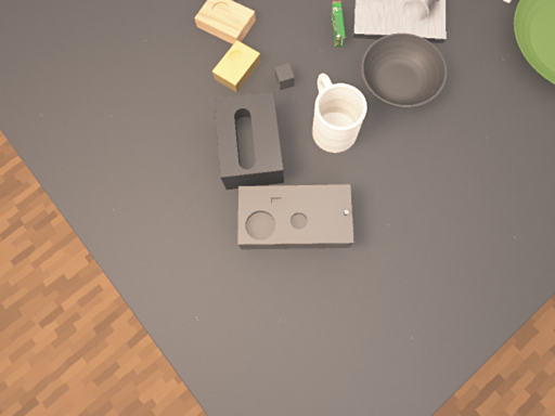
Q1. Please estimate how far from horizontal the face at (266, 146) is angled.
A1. 0 degrees

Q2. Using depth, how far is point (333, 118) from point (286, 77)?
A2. 9.4 centimeters

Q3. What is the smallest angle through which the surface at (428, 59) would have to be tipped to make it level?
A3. 51 degrees

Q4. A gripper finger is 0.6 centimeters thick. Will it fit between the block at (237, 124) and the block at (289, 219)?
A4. yes

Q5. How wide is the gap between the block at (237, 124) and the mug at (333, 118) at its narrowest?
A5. 5.2 centimeters

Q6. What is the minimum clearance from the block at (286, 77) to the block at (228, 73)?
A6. 3.4 centimeters

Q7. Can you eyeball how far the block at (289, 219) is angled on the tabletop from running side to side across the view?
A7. 1 degree

